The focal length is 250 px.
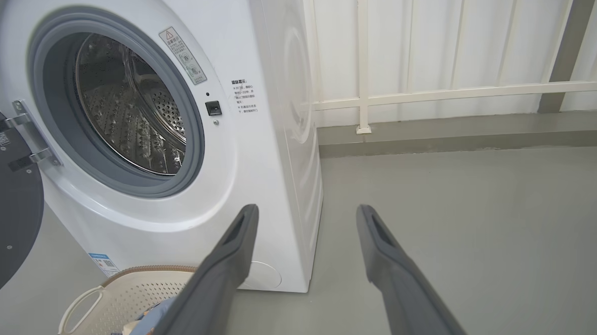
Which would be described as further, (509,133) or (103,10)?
(509,133)

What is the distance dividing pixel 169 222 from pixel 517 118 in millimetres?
1445

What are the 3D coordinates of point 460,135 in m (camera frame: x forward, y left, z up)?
(1.055, -0.697, 0.140)

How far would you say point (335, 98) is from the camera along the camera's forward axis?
118.3 centimetres

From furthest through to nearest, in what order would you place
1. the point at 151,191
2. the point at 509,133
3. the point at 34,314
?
the point at 509,133 > the point at 34,314 > the point at 151,191

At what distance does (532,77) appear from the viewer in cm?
98.2

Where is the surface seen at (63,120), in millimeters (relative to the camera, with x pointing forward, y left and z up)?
(454, 444, 89)

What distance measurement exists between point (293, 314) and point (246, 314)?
108mm

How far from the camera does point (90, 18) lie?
0.337 metres

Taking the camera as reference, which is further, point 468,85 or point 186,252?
point 468,85

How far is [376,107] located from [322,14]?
1.617ft

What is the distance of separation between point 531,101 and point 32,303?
2.014 m

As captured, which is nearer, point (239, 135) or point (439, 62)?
point (239, 135)

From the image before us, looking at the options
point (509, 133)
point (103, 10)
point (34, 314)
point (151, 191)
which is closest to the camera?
point (103, 10)

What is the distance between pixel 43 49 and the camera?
370 millimetres

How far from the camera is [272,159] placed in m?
0.387

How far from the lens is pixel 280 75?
401mm

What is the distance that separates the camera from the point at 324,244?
2.299 feet

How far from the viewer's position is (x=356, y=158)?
3.788 ft

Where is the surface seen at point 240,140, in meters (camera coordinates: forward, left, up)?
(0.383, 0.090, 0.041)

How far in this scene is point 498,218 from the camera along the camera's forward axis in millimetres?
683

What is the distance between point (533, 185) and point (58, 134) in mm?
1274

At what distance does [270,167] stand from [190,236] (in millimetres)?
256
